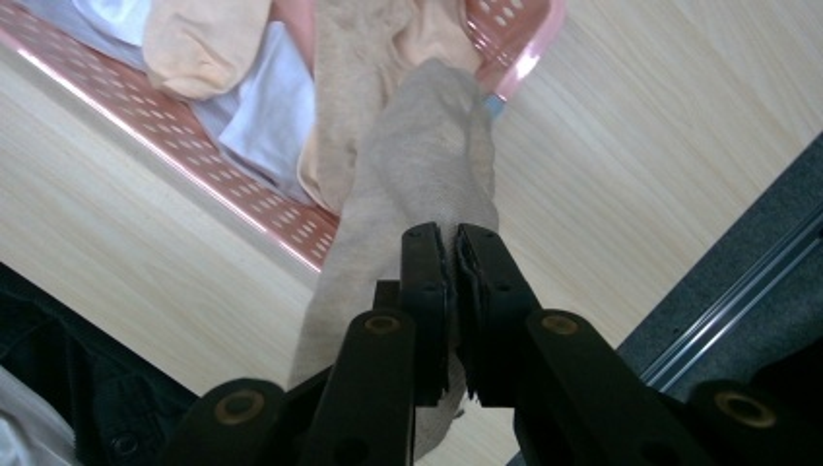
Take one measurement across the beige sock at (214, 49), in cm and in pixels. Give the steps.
True size ~ 7.7 cm
Endpoints: (144, 49), (257, 49)
Size in the image = 257 - 144 = 113 px
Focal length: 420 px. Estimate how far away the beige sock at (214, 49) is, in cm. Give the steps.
Distance from the camera = focal length * true size / size in the image = 420 * 7.7 / 113 = 28.6 cm
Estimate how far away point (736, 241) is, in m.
1.038
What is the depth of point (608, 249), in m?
0.346
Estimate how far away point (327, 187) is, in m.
0.286
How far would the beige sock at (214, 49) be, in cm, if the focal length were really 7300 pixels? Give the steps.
Distance from the camera = focal length * true size / size in the image = 7300 * 7.7 / 113 = 497.4 cm
